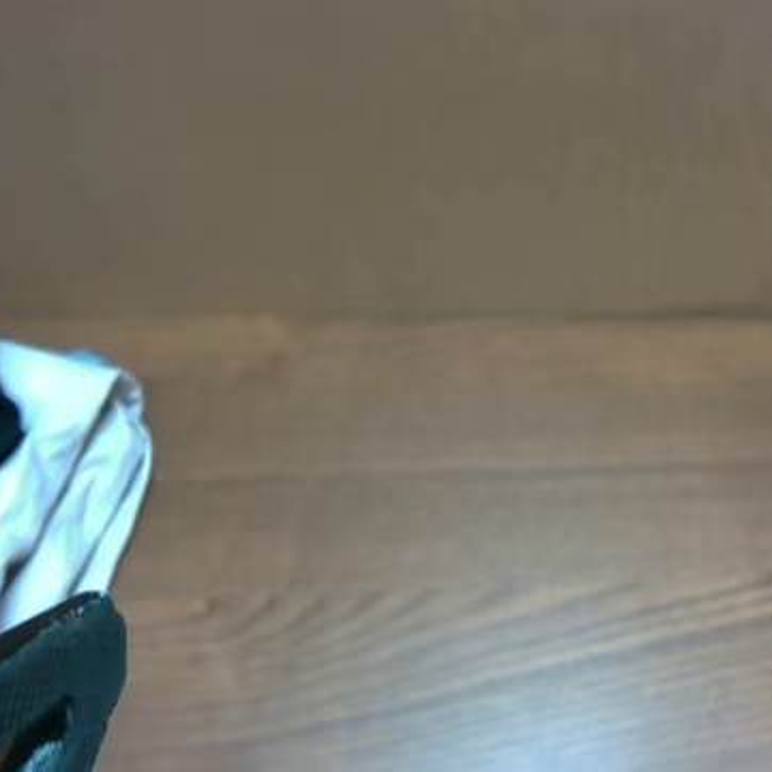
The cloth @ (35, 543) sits 37 cm from the gripper's fingertips.
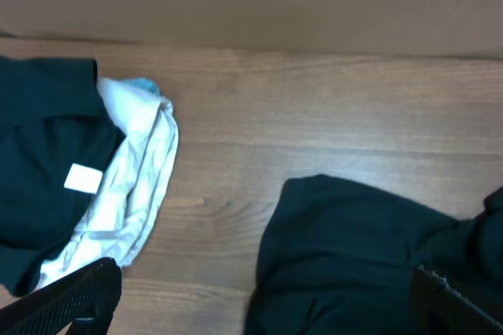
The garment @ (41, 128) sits 37 cm from the gripper's fingertips.
